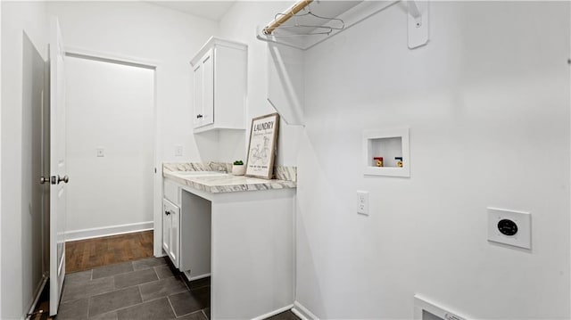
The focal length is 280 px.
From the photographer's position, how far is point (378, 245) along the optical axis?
1333 millimetres

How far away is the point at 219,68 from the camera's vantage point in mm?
2453

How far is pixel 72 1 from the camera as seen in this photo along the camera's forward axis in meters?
2.61

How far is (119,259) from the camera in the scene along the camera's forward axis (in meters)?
2.80

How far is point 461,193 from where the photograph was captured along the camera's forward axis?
102cm

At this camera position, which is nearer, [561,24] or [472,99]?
[561,24]

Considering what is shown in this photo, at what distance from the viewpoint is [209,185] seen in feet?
5.31

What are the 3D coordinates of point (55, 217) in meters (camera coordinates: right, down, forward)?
(-1.48, 0.37, 1.83)

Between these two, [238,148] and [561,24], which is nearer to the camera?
[561,24]

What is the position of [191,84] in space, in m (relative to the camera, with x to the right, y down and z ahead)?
(-1.03, -0.83, 3.11)

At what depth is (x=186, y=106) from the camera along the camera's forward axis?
3.09 meters

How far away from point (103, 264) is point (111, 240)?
900 mm

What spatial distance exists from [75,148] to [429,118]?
13.3 feet

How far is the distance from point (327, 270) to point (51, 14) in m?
3.15

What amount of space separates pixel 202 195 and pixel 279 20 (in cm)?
110

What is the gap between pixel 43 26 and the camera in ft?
7.44

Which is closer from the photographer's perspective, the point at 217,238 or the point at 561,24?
the point at 561,24

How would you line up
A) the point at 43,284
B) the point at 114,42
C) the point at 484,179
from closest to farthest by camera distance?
the point at 484,179 < the point at 43,284 < the point at 114,42

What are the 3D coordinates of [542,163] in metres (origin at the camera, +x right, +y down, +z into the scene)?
(0.75, 0.01, 0.83)

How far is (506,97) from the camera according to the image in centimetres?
90

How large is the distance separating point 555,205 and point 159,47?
3278 millimetres

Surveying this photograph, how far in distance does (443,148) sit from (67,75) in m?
4.21

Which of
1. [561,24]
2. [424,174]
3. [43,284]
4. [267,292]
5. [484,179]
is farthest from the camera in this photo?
[43,284]
